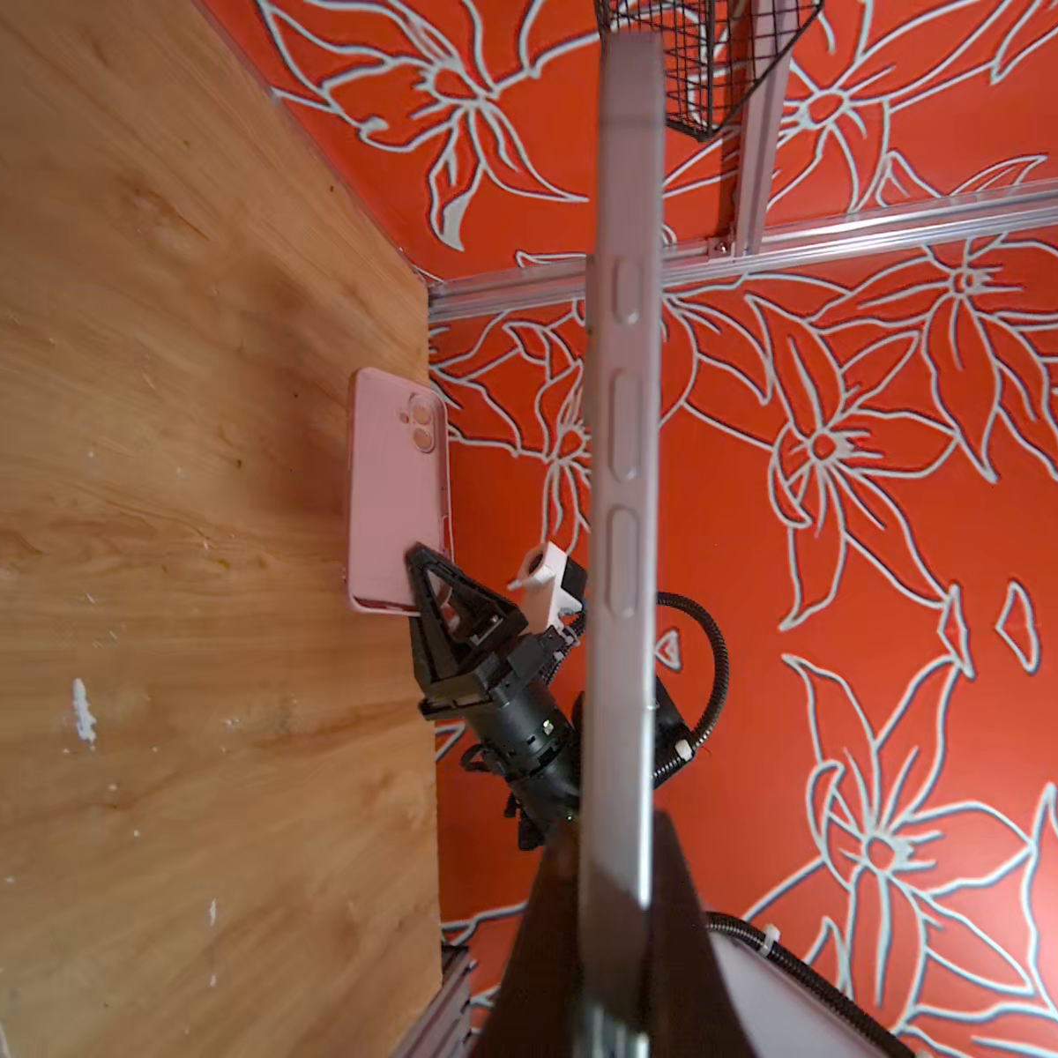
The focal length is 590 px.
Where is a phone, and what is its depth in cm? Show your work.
Pixel: (400, 472)
Opposite edges: (397, 613), (402, 378)
Apparent size = √((402 − 397)² + (613 − 378)²) = 235 px
Real size ≈ 15.7 cm
Depth = focal length × real size / apparent size = 590 × 15.7 / 235 = 39.4 cm
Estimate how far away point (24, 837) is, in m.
0.248
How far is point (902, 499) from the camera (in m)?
0.665
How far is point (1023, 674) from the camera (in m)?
0.616
